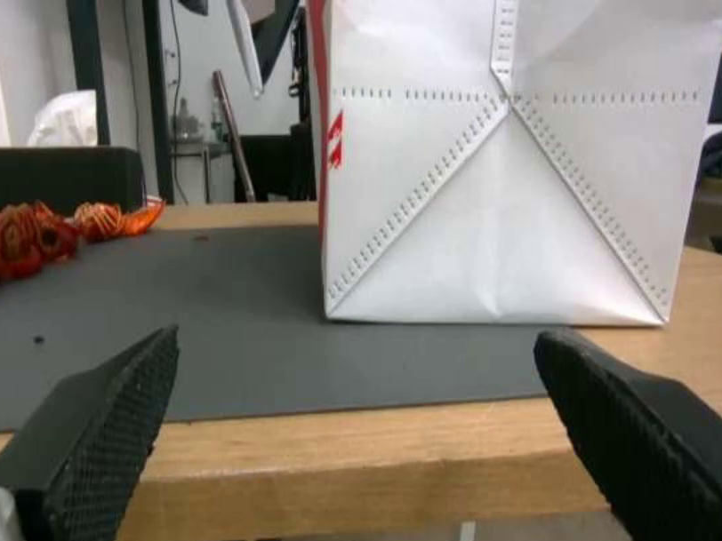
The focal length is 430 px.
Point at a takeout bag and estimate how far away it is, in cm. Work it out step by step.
Pixel: (495, 178)
Endpoints: (322, 163), (697, 163)
Apparent size = 697 - 322 = 375 px
True size ~ 19.2 cm
Distance = focal length * true size / apparent size = 430 * 19.2 / 375 = 22.0 cm
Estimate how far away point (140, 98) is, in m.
1.162
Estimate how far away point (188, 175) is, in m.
1.813
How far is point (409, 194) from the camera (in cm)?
23.7
